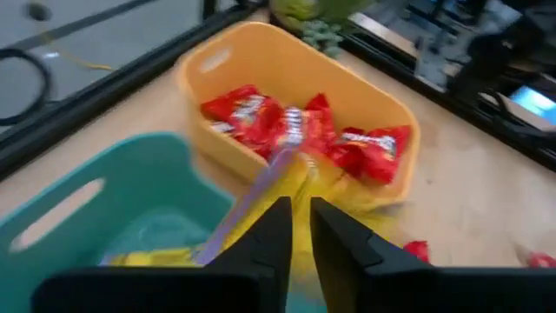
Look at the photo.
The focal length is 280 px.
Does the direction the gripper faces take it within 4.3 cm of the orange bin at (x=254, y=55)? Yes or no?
No.

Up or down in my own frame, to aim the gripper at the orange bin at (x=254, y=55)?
Up.

